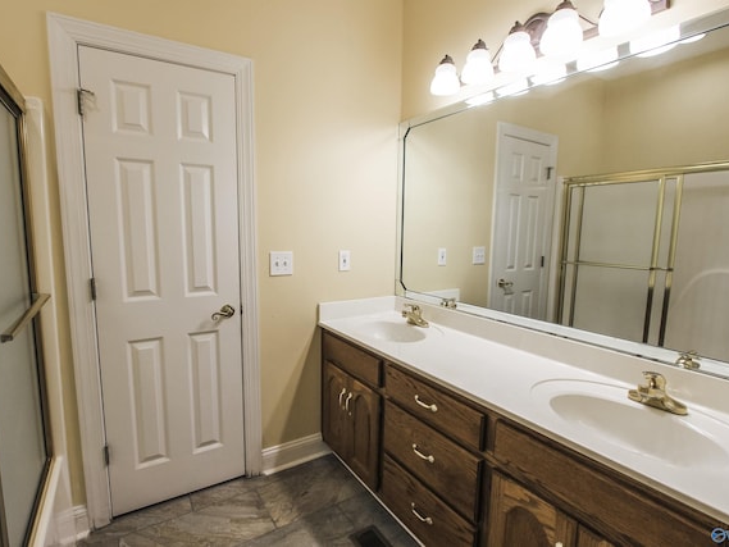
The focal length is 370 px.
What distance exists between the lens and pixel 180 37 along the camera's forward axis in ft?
5.06

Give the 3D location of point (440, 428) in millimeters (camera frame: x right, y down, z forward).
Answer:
(258, 533, 1288)

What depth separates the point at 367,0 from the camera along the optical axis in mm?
1990

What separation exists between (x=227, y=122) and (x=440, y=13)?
1.19m

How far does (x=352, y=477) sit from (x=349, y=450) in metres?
0.27

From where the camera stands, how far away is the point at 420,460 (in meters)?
1.37

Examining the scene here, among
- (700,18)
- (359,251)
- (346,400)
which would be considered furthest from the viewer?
(359,251)

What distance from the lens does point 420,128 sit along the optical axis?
211 cm

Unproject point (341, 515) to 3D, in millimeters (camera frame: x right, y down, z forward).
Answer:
(-107, 1106, 1698)

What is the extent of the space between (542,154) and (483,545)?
1442 millimetres

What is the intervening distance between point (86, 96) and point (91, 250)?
0.59 meters

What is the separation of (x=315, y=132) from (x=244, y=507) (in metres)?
1.86

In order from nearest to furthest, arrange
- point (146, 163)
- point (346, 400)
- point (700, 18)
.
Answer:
point (700, 18) → point (146, 163) → point (346, 400)

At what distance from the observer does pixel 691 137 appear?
3.78ft

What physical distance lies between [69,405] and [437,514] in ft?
4.92

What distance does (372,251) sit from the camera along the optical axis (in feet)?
7.18

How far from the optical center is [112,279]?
59.3 inches

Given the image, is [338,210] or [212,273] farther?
[338,210]

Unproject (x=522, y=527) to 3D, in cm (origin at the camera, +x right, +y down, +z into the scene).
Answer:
(43, 70, 104)

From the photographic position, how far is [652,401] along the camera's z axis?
110cm

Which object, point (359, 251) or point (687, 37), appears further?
point (359, 251)

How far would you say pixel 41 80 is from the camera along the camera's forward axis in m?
1.33
